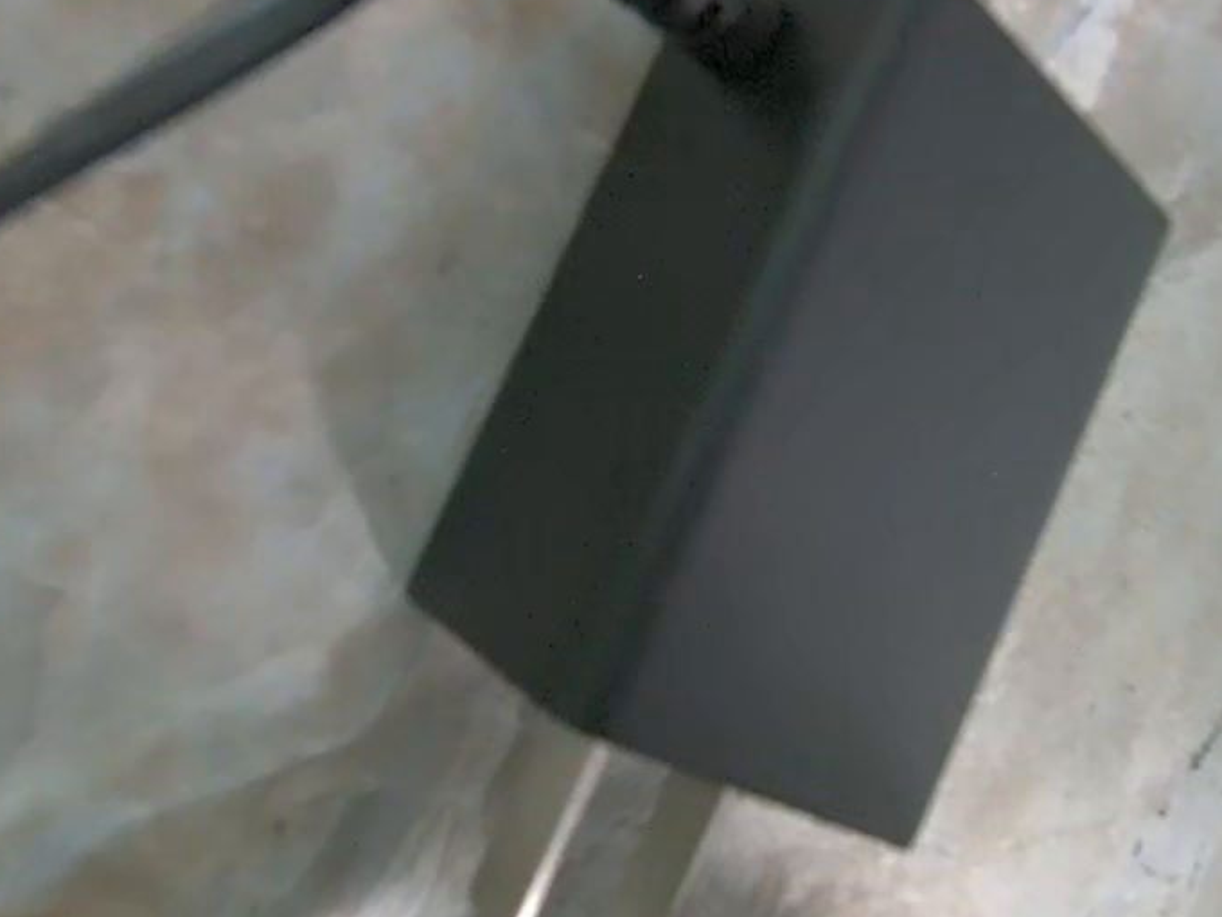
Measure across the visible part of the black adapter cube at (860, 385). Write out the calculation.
True size: about 3.9 cm
Edge pixels: (560, 260), (1062, 470)
Size in the image = sqrt((1062 - 560)^2 + (470 - 260)^2) = 544 px
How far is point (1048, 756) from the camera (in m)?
0.14
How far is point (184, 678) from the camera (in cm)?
8.0
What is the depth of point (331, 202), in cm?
8.0
